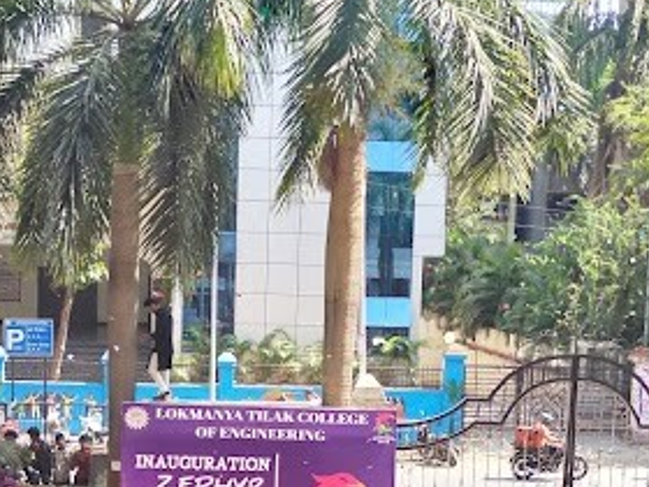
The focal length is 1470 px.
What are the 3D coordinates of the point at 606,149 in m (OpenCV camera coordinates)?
(8.18, -2.71, 43.55)

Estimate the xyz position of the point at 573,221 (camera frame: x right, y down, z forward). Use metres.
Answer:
(6.40, -0.55, 38.39)

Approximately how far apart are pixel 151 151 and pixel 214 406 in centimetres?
316

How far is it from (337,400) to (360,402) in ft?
29.1

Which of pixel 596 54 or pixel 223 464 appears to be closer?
pixel 223 464

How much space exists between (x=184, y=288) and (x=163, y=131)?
6.49ft

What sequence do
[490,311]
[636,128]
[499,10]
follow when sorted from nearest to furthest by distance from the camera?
1. [499,10]
2. [636,128]
3. [490,311]

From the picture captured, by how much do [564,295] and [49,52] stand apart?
69.1ft

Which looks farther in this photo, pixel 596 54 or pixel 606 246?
pixel 596 54

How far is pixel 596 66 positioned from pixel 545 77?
86.9ft

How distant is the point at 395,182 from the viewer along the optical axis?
3877 cm

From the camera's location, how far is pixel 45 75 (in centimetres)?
1663

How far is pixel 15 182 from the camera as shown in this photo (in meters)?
16.8

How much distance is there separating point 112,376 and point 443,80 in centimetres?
504

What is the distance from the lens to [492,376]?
37.5m

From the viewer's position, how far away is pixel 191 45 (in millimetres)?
14978

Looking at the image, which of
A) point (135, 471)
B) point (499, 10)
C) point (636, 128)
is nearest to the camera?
point (135, 471)

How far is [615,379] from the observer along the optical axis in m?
31.0

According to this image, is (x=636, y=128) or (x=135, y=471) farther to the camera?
(x=636, y=128)

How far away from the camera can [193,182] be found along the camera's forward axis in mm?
16136

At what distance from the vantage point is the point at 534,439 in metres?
23.4

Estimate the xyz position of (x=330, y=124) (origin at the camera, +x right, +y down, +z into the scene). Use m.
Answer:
(0.06, -1.25, 15.61)

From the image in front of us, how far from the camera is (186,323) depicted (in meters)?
38.0
